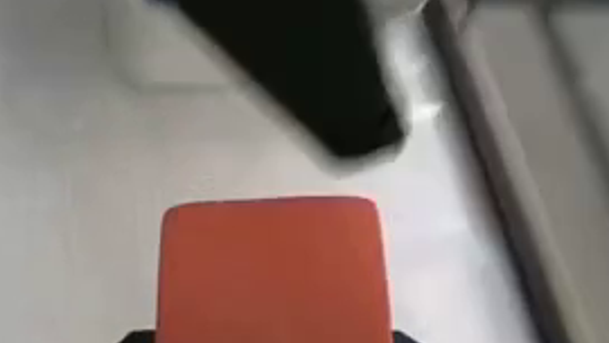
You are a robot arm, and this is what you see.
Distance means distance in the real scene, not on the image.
distance between pixel (34, 62) and pixel (134, 170): 3.7 inches
distance between pixel (400, 280) and pixel (237, 215): 15.3 inches
distance between pixel (125, 271) and pixel (145, 244): 0.8 inches
pixel (34, 62) depth value: 17.6 inches
pixel (237, 215) camera distance: 3.8 inches
pixel (134, 170) depth: 17.3 inches
viewer distance to pixel (125, 271): 16.0 inches
